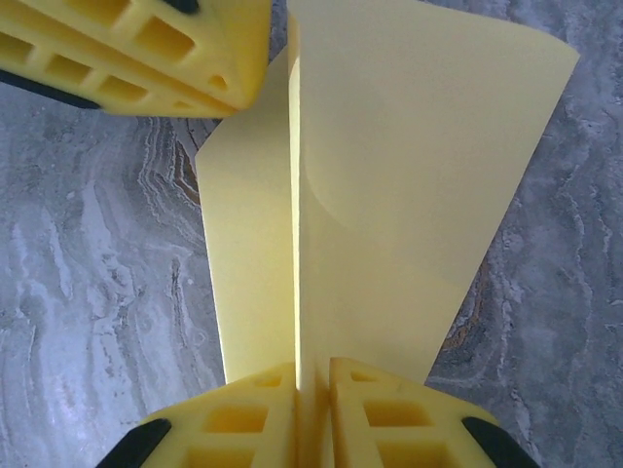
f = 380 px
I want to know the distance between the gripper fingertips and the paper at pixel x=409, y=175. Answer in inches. 2.7 in
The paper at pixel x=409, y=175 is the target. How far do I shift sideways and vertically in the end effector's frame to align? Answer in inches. right: 1.2 in and up: 1.4 in
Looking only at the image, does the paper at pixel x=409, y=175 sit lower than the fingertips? no
